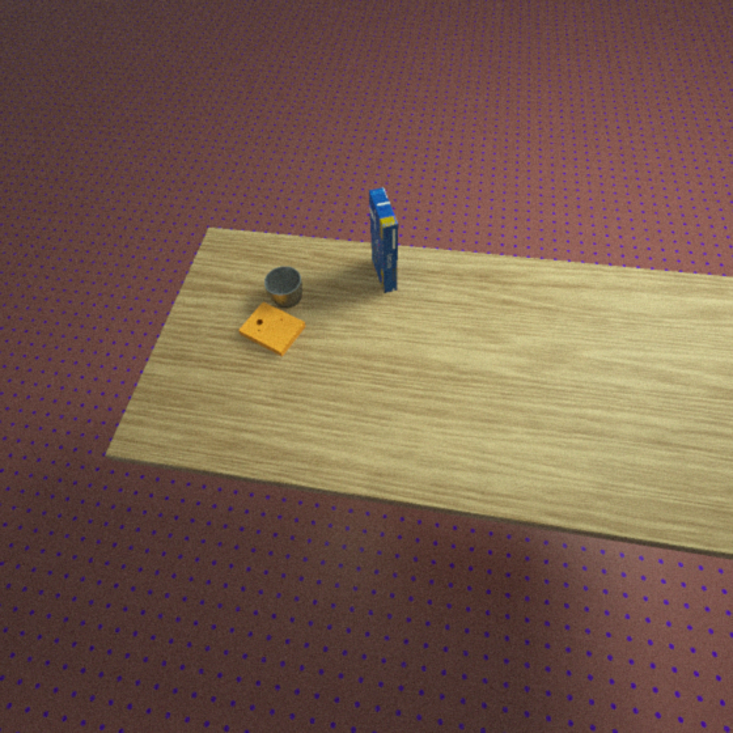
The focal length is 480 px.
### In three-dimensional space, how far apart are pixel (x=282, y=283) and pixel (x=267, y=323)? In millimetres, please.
107

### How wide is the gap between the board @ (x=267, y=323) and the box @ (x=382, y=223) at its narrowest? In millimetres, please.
172

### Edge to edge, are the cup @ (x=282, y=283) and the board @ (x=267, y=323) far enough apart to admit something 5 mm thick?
yes

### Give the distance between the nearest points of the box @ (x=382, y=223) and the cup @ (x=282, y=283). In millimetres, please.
155

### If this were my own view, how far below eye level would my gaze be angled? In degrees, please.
60

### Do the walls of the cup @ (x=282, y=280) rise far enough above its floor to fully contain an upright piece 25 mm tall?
yes

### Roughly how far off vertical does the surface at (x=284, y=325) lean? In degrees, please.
90

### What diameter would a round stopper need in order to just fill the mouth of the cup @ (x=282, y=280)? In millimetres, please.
68

